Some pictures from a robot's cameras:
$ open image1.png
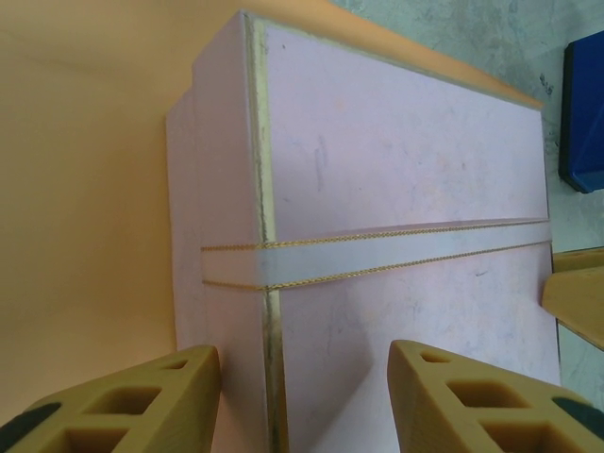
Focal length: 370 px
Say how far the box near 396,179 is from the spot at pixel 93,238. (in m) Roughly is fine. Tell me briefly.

approx 0.10 m

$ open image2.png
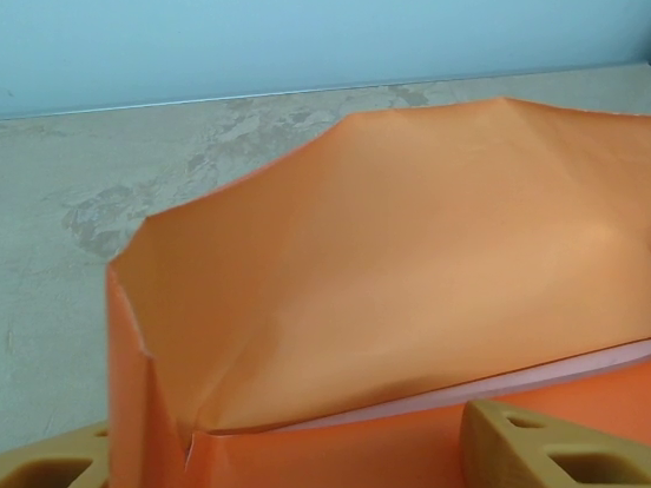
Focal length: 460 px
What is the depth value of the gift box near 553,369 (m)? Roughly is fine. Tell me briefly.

The gift box near 553,369 sits about 0.11 m away.

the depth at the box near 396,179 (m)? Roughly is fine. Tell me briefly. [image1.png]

Looks like 0.10 m.

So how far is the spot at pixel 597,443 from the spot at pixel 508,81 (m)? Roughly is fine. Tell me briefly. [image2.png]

0.53 m or so.

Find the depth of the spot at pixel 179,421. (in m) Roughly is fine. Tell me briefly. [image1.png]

It's about 0.07 m away.

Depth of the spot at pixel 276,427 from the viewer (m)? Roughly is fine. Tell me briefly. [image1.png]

About 0.08 m from the camera.

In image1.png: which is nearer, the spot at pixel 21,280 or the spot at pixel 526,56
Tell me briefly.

Pretty sure it's the spot at pixel 21,280.

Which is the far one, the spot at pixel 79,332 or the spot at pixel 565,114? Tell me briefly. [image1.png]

I think the spot at pixel 565,114.

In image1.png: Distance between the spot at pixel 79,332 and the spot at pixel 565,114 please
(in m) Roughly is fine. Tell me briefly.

The distance is about 0.44 m.

